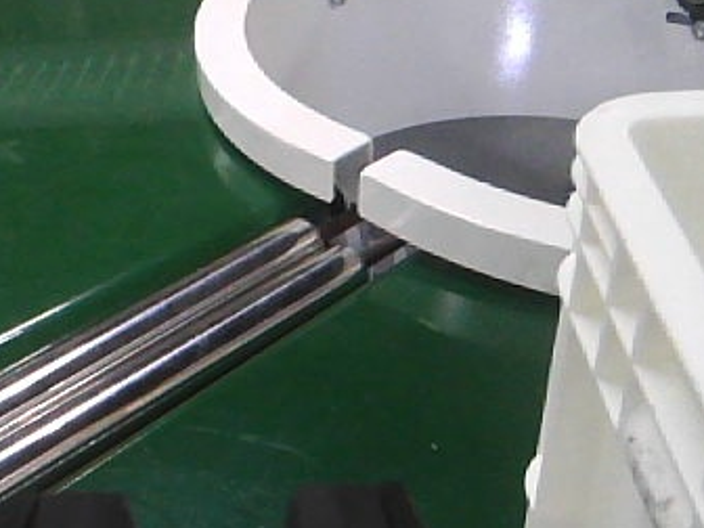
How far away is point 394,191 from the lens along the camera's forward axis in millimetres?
614

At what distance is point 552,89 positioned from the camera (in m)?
1.07

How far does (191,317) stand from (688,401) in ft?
1.28

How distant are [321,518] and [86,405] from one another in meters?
0.44

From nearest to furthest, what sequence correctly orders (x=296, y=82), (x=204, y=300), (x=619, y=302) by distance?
(x=619, y=302), (x=204, y=300), (x=296, y=82)

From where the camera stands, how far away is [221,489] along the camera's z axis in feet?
1.57

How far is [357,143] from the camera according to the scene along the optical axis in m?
0.65

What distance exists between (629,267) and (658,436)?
4.1 cm

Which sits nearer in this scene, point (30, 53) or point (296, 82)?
point (30, 53)

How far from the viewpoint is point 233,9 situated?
0.82 meters

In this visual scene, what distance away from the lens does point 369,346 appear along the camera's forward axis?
1.840 ft

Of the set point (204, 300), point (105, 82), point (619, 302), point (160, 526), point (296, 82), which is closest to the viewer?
point (619, 302)

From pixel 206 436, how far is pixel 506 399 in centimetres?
15.0

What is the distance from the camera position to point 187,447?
1.635 feet

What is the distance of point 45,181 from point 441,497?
36.8 cm

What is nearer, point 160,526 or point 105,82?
point 160,526

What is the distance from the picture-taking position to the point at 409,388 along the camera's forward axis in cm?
53.5

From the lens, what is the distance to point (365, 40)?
1012mm

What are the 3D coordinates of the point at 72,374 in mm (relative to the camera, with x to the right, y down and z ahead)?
(-152, 60, 546)

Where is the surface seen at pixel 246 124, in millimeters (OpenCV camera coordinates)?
(-70, -93, 687)

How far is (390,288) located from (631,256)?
1.164 feet

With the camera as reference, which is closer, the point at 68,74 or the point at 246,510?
the point at 246,510

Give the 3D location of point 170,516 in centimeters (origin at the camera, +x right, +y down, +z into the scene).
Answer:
(-8.2, 11.6, 46.3)
